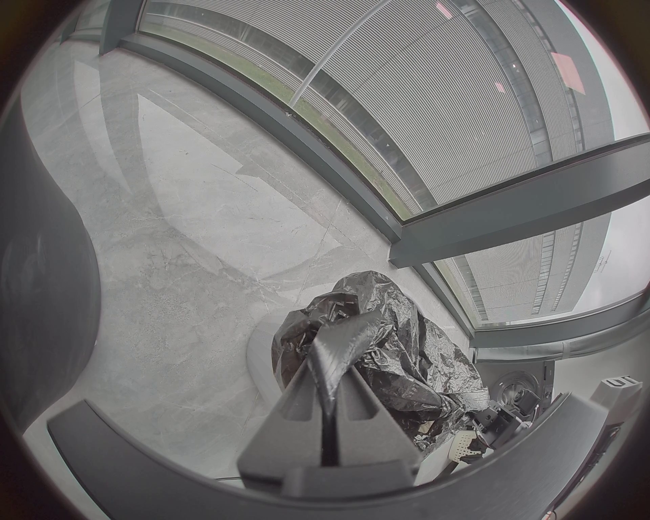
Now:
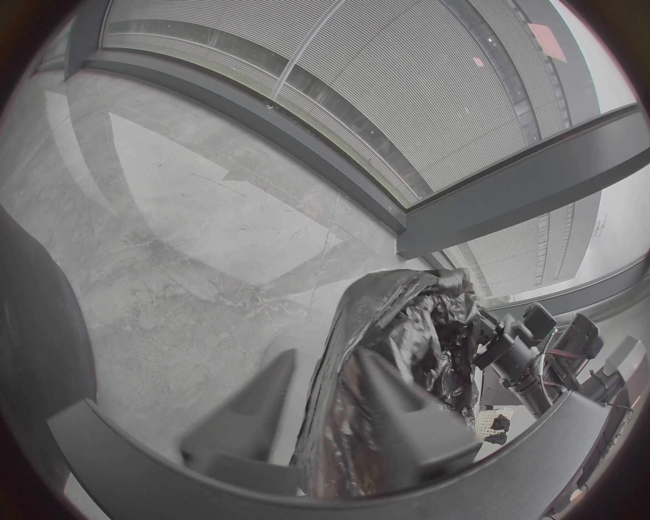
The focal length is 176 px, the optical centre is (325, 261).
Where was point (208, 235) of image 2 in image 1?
[221, 218]
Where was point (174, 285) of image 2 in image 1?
[186, 256]
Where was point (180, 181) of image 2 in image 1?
[203, 170]
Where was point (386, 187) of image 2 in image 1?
[386, 198]
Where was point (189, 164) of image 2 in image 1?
[213, 156]
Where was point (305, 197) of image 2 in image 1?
[309, 199]
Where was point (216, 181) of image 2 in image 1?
[234, 174]
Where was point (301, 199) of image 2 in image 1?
[305, 200]
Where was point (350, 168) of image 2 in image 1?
[354, 177]
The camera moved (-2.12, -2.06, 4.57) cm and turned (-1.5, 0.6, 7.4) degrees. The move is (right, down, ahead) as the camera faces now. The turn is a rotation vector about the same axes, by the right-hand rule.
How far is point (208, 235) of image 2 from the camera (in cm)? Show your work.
Same point in image 1: (221, 218)
Lens distortion: too large to triangulate
Estimated depth ≈ 25.3 cm
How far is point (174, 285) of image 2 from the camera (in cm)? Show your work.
Same point in image 1: (186, 256)
Lens distortion: too large to triangulate
Estimated depth ≈ 20.8 cm
